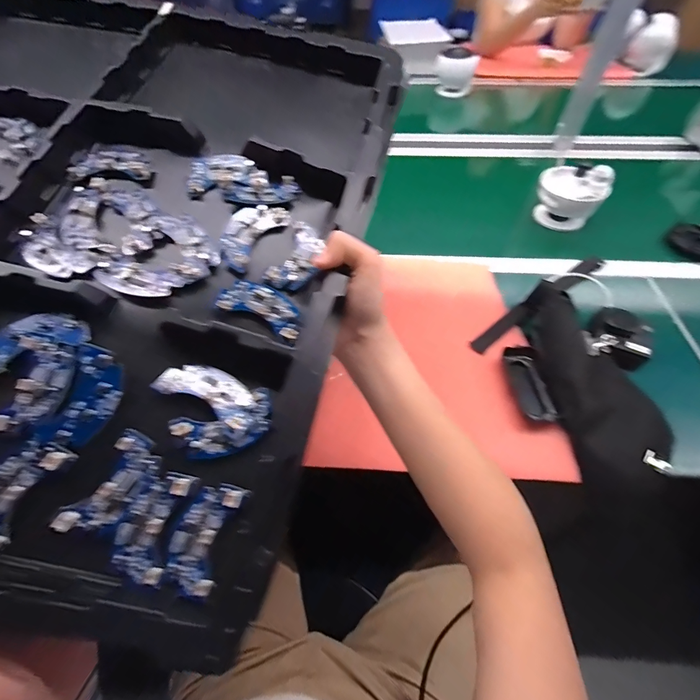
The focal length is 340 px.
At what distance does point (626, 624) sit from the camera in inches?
39.36

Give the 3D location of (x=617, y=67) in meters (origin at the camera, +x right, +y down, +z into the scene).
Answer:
(0.969, -1.022, 1.247)

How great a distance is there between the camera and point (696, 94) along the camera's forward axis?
1.14 meters

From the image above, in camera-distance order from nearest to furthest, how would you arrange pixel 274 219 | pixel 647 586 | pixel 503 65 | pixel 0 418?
1. pixel 0 418
2. pixel 274 219
3. pixel 647 586
4. pixel 503 65

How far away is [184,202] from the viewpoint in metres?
0.28

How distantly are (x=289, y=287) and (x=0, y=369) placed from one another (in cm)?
19.3

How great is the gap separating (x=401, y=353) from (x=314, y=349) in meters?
0.08

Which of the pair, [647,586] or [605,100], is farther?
[605,100]

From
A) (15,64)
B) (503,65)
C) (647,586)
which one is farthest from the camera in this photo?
(503,65)

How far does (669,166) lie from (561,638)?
1256 mm

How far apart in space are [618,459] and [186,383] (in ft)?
1.56

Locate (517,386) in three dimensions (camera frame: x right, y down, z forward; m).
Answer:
(0.228, 0.049, 0.469)

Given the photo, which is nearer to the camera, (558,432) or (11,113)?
(11,113)

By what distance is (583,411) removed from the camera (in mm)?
417

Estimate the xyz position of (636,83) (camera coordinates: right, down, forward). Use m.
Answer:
(0.998, -0.927, 1.199)

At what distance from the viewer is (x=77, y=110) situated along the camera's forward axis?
281mm

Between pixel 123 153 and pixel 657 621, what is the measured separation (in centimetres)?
152.8

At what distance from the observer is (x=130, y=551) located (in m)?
0.20

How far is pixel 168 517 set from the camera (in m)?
0.21

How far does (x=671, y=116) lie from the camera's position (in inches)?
47.20

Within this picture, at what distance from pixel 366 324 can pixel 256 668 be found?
0.47 meters

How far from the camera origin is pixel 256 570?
209 mm

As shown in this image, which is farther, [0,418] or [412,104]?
[412,104]
